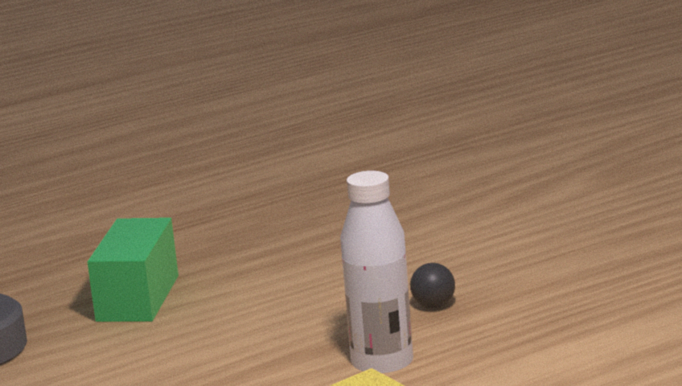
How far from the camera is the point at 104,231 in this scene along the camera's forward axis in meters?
1.65

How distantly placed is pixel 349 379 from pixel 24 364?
0.957ft

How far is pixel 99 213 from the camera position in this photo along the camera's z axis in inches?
66.38

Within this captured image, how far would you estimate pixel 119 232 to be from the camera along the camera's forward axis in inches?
58.85

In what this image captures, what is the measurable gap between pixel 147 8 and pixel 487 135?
0.69 meters

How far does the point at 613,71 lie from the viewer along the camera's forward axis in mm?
1949

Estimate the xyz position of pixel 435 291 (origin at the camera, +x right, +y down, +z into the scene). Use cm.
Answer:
(7.4, 7.7, 141.9)

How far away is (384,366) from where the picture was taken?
4.398 feet

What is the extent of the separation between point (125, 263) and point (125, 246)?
0.03m

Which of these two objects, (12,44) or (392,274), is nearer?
(392,274)

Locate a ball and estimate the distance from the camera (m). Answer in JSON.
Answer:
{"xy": [432, 285], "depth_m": 1.418}

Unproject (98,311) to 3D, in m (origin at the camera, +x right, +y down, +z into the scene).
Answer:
(-0.195, 0.095, 1.461)

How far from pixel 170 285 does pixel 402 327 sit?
257 millimetres

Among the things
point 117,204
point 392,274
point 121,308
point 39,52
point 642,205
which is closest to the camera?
point 392,274

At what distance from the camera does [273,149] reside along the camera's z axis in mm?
1808

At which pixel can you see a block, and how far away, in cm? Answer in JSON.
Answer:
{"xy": [133, 269], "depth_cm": 144.2}

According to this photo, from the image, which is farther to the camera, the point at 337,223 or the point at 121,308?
the point at 337,223

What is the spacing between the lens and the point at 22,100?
79.67 inches

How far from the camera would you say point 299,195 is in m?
1.69
